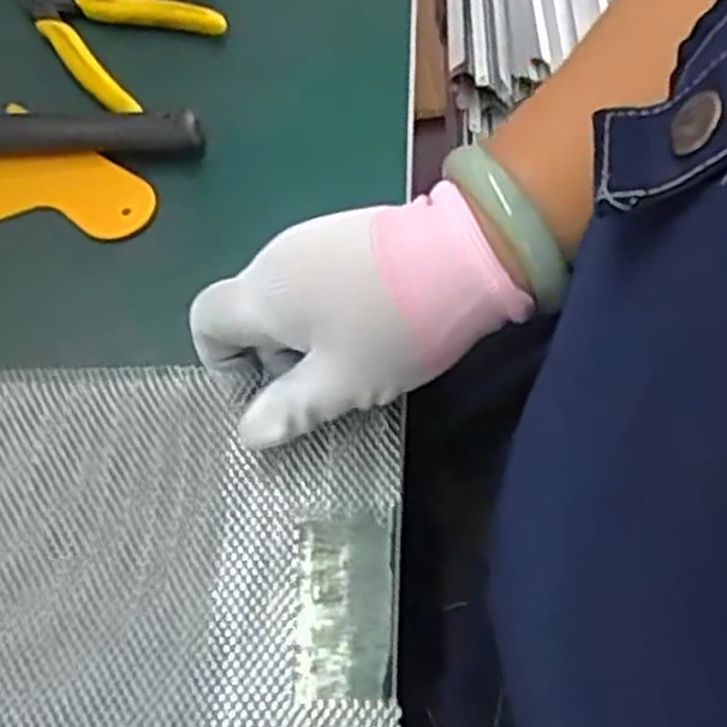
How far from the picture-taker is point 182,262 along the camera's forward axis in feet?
1.482

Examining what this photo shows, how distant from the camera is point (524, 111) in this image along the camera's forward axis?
34.6 centimetres

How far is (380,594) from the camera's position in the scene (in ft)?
1.138

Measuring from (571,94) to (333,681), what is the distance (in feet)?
0.775

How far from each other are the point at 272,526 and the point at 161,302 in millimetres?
140

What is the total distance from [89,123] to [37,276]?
7.9cm

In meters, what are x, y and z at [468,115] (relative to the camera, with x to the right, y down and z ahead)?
(0.077, -0.178, 0.667)

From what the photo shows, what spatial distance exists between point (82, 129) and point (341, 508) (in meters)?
0.234

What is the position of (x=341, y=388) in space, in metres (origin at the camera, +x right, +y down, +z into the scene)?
(-0.007, 0.010, 0.337)

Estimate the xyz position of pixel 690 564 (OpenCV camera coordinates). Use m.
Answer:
(0.070, 0.043, 0.187)

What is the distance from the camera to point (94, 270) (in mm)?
443

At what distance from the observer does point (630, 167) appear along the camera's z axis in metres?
0.206

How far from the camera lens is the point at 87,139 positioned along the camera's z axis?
0.460 meters

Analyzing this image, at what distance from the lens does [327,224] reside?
354 mm

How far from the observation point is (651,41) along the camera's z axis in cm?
33.4

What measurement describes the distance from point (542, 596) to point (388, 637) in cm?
8.2

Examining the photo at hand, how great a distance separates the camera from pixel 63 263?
17.54 inches

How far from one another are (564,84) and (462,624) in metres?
0.228
